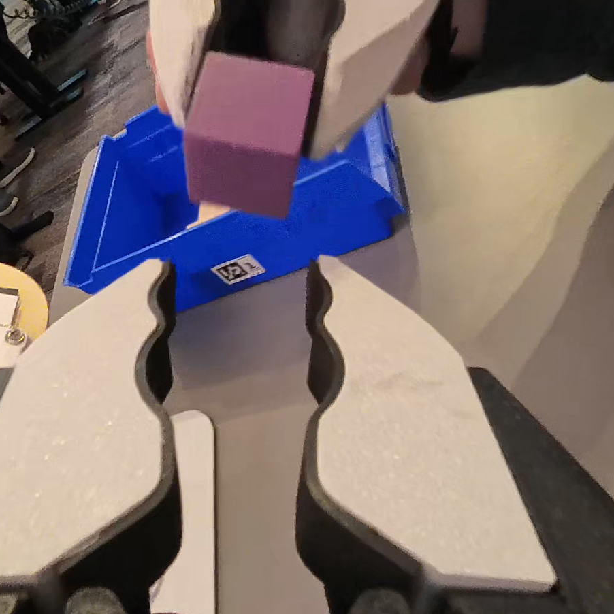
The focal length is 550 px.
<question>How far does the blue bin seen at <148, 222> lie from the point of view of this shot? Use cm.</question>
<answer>60.8</answer>
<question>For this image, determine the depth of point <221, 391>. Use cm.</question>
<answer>46.3</answer>
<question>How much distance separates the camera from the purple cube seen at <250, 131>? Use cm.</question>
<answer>11.5</answer>
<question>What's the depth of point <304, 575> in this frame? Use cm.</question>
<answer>35.4</answer>
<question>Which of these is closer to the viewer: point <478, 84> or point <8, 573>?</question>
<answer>point <8, 573></answer>
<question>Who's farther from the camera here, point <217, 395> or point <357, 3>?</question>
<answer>point <217, 395></answer>
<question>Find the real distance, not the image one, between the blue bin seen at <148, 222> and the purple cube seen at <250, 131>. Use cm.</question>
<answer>52.5</answer>
